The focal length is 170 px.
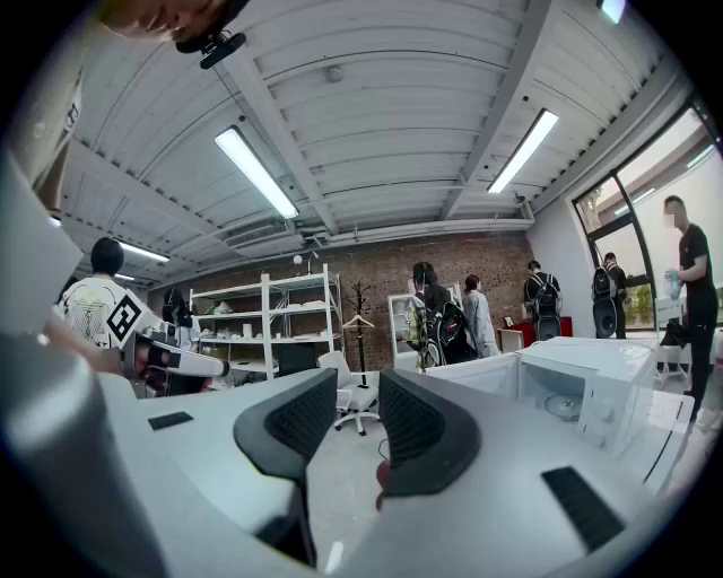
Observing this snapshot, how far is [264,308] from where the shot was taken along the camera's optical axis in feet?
7.52

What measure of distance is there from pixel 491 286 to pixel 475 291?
1.12 m

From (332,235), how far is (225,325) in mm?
3054

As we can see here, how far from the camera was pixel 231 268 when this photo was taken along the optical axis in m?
3.32

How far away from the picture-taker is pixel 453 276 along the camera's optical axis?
8.893ft

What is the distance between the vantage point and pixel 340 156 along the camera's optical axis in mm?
1568

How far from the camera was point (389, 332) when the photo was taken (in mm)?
2684

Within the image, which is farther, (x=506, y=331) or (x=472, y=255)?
(x=472, y=255)

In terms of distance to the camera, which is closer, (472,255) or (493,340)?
(493,340)

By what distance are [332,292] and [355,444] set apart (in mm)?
2172

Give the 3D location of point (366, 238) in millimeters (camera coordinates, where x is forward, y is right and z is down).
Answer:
(2779, 63, -782)

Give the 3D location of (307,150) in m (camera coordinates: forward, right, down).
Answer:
(1.438, -0.563, -1.387)

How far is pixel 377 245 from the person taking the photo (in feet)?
9.80

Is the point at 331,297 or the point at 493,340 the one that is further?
the point at 331,297

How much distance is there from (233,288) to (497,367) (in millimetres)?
3296

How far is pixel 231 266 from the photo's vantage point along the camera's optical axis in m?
3.29

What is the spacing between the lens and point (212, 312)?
115.49 inches
